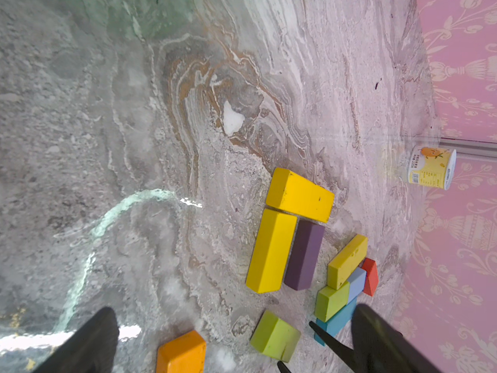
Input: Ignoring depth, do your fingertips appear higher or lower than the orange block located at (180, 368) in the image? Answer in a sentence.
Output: The fingertips are higher in the image.
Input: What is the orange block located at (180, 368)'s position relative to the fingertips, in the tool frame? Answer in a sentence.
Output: Shift 3.3 cm left, 8.2 cm down and 2.7 cm forward.
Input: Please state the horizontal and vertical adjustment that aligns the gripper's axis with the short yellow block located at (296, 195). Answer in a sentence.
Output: In gripper coordinates, pointing the fingers straight at the short yellow block located at (296, 195) calls for a shift of 5.1 cm right and 2.8 cm down.
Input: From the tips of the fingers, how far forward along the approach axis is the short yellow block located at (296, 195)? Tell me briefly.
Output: Approximately 12.2 cm.
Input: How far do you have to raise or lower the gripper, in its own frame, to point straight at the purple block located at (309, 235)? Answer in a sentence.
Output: For the arm to point straight at the purple block located at (309, 235), its up/down shift in the end effector's frame is 7.6 cm down.
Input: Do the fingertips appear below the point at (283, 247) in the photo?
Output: Yes.
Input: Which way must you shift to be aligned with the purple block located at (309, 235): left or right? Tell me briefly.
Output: Right, judging by the image.
